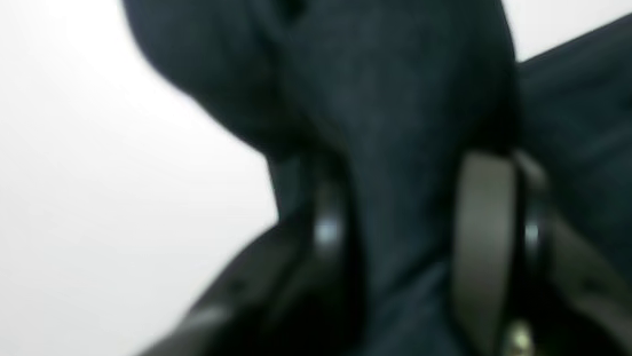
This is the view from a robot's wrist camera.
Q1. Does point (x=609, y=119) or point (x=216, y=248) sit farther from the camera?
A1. Point (x=216, y=248)

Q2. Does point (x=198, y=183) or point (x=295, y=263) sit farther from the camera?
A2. Point (x=198, y=183)

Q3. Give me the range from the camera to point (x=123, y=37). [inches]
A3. 7.8 inches

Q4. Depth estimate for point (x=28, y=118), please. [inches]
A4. 8.1 inches

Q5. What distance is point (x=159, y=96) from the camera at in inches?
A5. 7.7 inches

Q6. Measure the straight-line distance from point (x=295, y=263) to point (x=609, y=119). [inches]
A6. 4.0 inches

